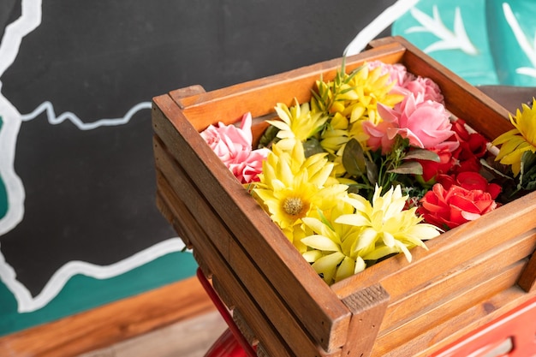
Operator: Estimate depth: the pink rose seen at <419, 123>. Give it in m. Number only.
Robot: 0.900
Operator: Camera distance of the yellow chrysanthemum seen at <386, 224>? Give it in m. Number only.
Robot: 0.771
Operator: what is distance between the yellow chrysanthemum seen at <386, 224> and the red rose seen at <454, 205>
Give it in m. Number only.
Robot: 0.076
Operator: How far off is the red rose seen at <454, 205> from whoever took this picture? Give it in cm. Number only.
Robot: 80.5
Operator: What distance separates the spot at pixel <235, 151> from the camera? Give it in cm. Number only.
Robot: 88.1
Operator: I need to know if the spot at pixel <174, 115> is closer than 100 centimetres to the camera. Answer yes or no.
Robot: Yes.
